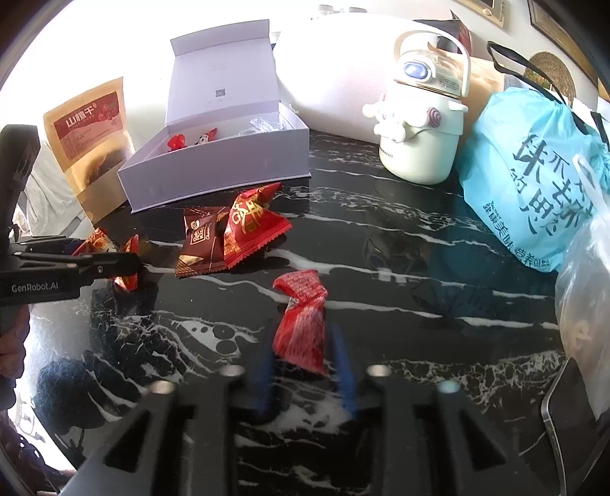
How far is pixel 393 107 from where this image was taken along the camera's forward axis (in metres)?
0.19

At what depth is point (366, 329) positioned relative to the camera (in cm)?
13.1

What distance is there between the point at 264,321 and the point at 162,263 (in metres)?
0.10

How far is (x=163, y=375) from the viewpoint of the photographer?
4.31 inches

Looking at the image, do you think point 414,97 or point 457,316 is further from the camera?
point 414,97

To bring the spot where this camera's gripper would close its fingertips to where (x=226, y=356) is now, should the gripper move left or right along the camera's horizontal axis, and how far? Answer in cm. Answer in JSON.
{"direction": "left", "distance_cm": 4.5}

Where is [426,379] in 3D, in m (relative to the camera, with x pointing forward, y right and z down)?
(0.107, 0.069, 0.065)

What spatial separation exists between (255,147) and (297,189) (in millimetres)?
64

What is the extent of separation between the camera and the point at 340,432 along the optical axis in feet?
0.30

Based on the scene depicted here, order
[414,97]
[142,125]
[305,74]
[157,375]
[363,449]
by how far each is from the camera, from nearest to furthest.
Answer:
1. [363,449]
2. [157,375]
3. [414,97]
4. [305,74]
5. [142,125]

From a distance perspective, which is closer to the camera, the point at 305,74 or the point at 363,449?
the point at 363,449

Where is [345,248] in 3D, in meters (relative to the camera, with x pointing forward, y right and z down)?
(0.177, 0.032, -0.012)

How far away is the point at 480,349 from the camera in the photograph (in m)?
0.11

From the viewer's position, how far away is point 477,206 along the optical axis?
202mm

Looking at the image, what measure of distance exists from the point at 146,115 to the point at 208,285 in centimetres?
86.1

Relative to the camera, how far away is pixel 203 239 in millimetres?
169

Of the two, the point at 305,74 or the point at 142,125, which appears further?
the point at 142,125

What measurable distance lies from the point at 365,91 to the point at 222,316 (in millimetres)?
369

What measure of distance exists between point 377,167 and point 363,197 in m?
0.09

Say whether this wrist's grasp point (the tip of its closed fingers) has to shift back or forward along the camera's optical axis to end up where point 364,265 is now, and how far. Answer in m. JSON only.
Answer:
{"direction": "forward", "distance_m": 0.036}

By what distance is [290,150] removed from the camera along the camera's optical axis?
22.8 centimetres

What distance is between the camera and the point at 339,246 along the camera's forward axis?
7.01 inches

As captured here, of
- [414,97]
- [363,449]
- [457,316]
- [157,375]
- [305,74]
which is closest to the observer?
[363,449]

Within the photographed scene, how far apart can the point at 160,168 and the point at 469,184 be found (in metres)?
0.35

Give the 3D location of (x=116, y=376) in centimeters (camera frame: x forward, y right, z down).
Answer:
(10.4, -12.3, 7.3)

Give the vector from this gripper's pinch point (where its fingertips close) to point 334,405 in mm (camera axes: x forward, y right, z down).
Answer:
(-27, 14, 35)

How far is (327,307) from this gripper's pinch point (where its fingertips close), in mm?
22
